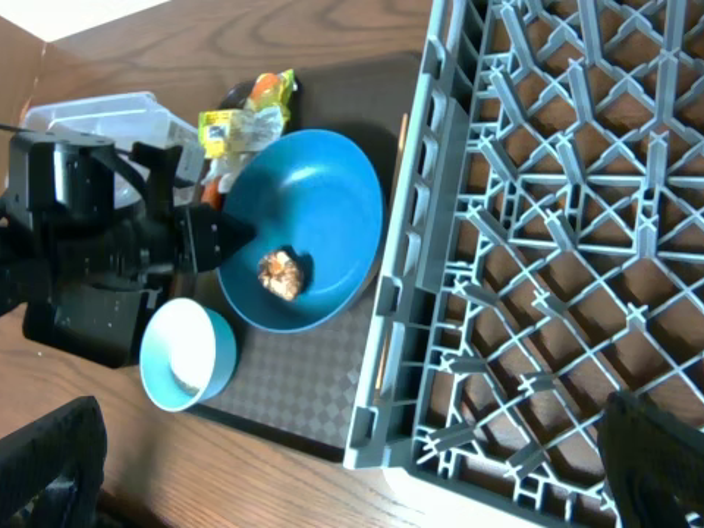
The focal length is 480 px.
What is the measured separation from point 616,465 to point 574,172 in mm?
312

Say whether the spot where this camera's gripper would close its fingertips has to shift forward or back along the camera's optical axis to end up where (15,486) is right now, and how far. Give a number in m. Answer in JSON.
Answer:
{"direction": "back", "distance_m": 0.027}

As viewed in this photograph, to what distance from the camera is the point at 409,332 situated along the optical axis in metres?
0.382

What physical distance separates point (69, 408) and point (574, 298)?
34.9 centimetres

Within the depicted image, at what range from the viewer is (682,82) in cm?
34.5

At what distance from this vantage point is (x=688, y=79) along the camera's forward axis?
1.122 feet

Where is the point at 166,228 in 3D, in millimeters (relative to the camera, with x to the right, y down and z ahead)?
(-172, -33, 442)

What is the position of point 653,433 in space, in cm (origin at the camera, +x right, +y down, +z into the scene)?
(4.9, 2.8, 7.7)

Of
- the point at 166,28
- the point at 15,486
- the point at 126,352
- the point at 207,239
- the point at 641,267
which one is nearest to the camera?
the point at 15,486

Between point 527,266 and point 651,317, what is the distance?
93 millimetres

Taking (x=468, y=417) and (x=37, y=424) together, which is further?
(x=468, y=417)

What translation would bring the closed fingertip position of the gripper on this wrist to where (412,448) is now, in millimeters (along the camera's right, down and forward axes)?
(50, 119, 301)

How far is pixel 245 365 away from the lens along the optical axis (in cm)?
52.5

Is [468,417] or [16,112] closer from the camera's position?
[468,417]

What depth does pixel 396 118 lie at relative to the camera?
0.485 metres

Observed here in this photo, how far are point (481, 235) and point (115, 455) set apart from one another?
21.18 inches

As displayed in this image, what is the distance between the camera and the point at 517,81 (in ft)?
1.361

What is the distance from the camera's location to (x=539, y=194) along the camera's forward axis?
38.9cm

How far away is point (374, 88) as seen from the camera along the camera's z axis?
506 mm

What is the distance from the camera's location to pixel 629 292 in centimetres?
34.4

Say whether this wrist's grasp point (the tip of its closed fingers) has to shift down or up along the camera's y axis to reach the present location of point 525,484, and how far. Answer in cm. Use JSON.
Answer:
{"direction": "down", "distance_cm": 13.1}

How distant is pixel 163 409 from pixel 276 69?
444mm

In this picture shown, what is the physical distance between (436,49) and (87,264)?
0.331 metres

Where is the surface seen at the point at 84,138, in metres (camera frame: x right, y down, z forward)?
(-0.215, -0.101, 0.382)

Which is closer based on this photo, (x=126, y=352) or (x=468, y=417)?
(x=468, y=417)

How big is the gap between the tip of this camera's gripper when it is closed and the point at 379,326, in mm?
250

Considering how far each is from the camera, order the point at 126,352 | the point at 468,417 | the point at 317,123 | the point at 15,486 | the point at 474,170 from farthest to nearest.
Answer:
the point at 126,352 → the point at 317,123 → the point at 474,170 → the point at 468,417 → the point at 15,486
